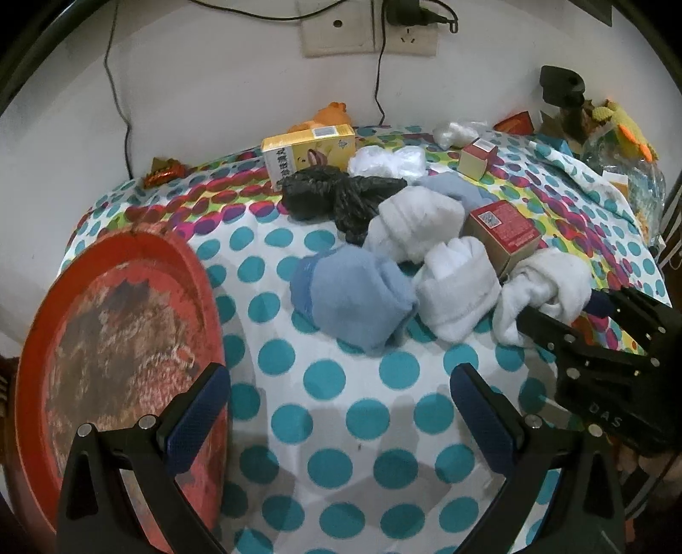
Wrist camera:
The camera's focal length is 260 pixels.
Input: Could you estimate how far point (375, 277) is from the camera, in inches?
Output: 4.9in
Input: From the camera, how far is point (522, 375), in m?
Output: 0.136m
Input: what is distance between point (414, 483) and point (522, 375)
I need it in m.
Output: 0.097m
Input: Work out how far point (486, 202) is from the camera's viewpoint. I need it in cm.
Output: 19.2cm
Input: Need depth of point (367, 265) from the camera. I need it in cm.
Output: 12.9cm
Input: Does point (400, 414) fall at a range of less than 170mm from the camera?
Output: Yes
